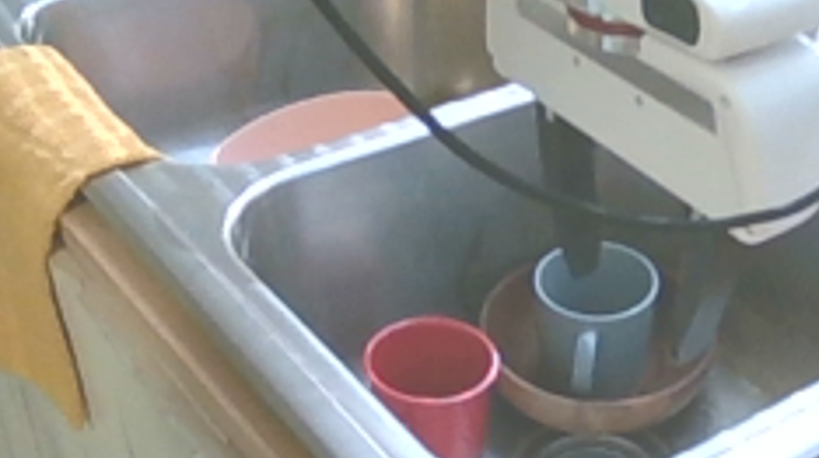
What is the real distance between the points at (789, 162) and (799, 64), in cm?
3.7
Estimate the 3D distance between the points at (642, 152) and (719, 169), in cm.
5.1
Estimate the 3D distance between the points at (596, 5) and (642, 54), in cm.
3.7
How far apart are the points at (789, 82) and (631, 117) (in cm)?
8.8
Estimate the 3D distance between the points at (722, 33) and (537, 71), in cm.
15.8
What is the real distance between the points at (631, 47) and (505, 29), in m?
0.097
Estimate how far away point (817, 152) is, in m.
0.534
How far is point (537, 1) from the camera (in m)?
0.620
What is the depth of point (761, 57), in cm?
51.4
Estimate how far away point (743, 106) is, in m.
0.509
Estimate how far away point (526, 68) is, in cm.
64.3
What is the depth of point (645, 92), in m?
0.569
